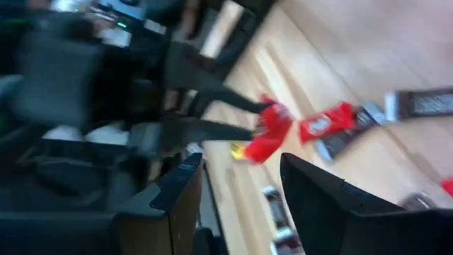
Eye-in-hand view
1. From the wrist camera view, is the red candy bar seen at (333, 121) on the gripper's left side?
No.
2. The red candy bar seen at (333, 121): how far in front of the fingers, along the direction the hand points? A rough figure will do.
18 cm.
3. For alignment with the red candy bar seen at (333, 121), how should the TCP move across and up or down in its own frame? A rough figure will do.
Right by 13 cm, then down by 4 cm.
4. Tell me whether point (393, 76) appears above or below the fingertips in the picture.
Above.
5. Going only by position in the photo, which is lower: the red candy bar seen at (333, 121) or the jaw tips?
The jaw tips.
